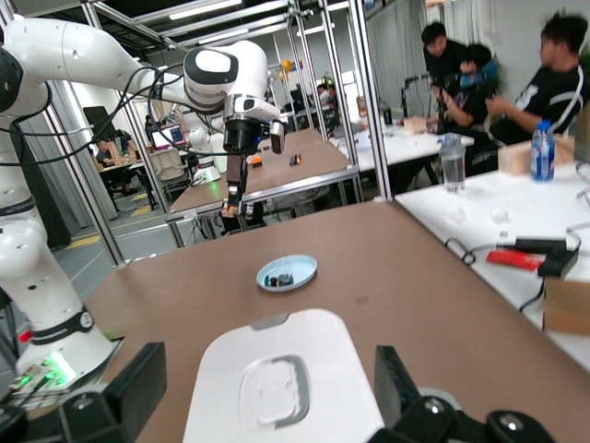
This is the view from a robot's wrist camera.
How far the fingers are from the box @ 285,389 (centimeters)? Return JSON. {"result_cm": 34.3}
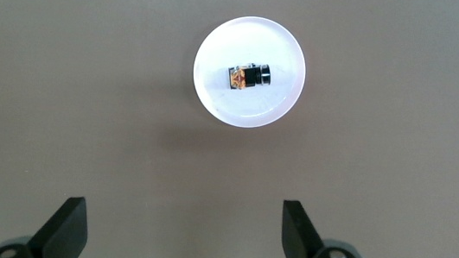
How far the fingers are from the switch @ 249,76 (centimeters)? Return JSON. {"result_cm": 39.2}
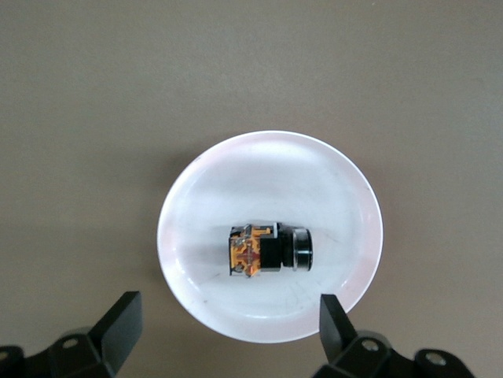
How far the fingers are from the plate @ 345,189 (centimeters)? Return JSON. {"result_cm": 14.2}
